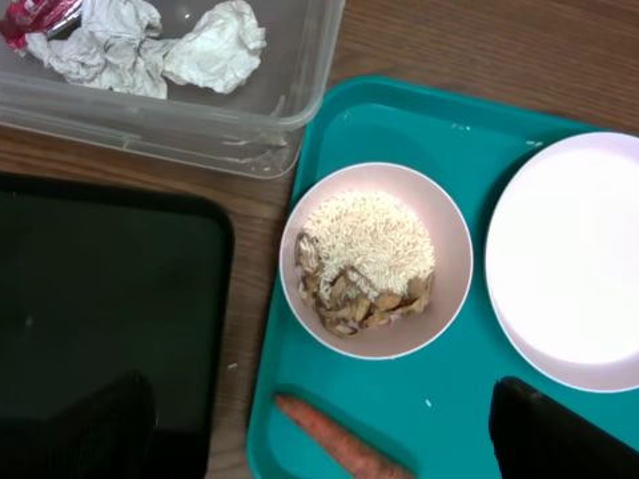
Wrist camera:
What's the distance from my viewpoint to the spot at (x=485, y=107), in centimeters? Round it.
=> Depth: 31 cm.
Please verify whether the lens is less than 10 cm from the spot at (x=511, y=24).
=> no
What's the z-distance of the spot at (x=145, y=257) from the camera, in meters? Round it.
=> About 0.29 m.
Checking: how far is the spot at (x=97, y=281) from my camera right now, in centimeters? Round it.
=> Around 29 cm.
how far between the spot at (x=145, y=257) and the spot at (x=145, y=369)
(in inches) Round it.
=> It comes to 3 in.
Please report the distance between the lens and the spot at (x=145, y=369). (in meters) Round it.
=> Close to 0.29 m.
